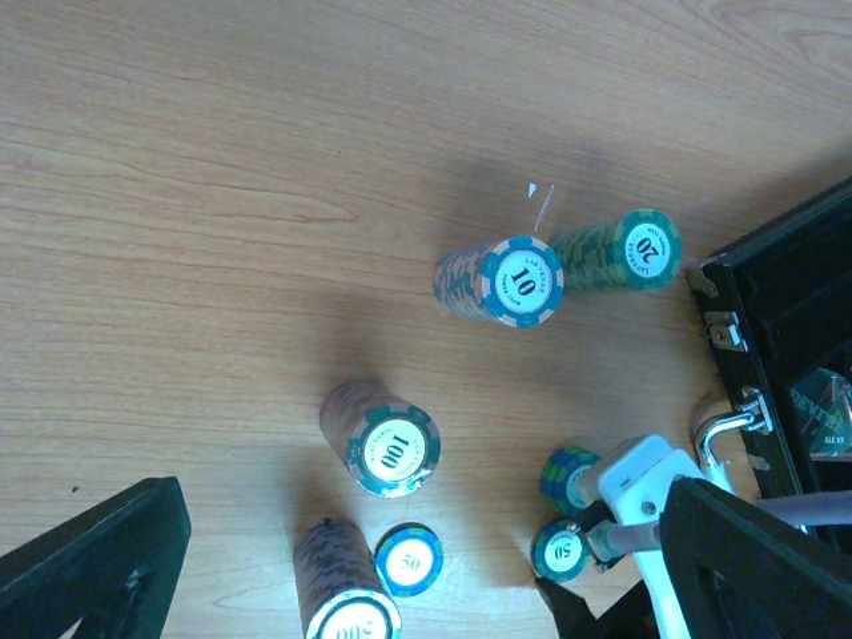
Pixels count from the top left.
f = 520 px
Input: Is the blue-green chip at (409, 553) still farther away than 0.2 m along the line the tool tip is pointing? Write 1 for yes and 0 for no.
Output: 0
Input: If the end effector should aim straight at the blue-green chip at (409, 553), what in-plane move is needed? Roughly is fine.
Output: 0.01 m left, then 0.16 m down.
